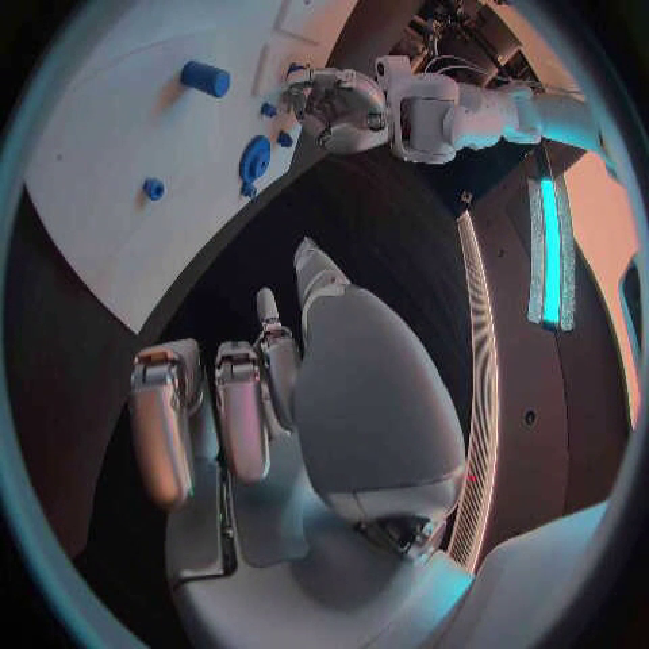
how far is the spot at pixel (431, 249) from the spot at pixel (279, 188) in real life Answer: 143.6 cm
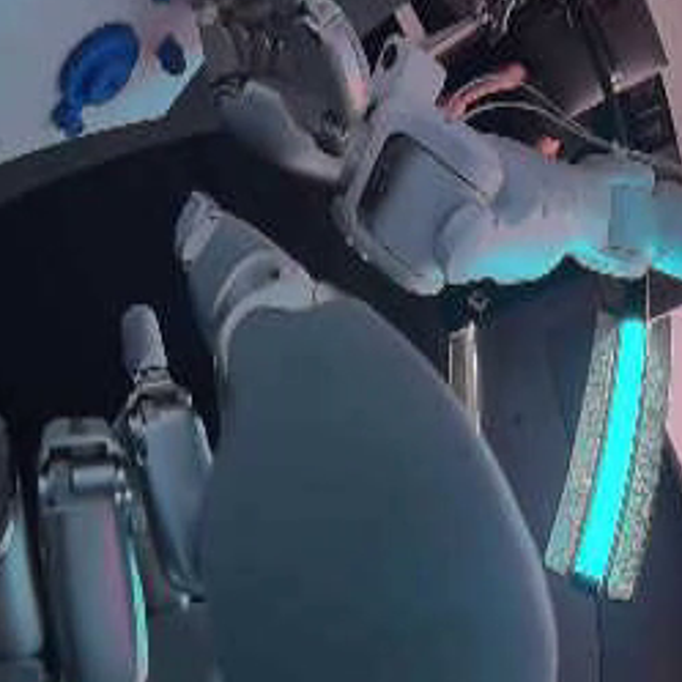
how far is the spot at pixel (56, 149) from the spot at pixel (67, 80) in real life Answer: 10.5 cm
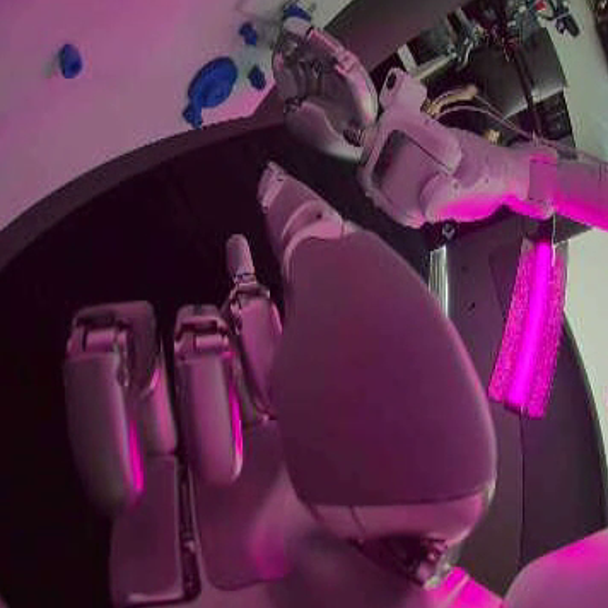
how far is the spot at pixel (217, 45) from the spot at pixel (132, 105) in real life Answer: 9.4 cm
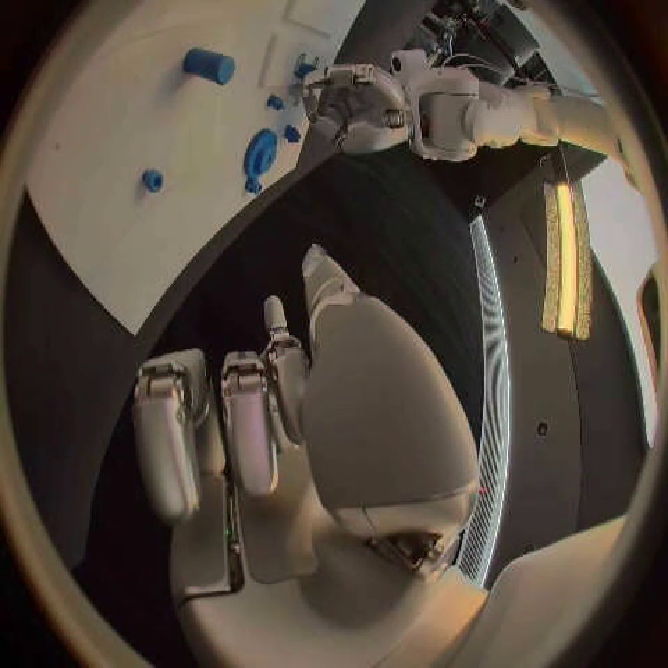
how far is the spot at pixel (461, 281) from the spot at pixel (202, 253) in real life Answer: 175.6 cm
